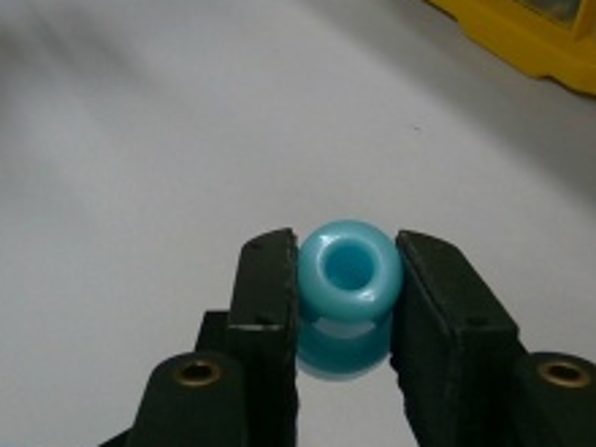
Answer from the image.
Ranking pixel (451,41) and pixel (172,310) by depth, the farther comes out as pixel (451,41).
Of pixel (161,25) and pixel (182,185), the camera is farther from pixel (161,25).
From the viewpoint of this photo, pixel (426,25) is 340 mm away.
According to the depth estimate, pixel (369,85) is 316 mm from the camera.
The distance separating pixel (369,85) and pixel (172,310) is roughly 159 mm.
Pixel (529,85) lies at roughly 301 mm from the camera.
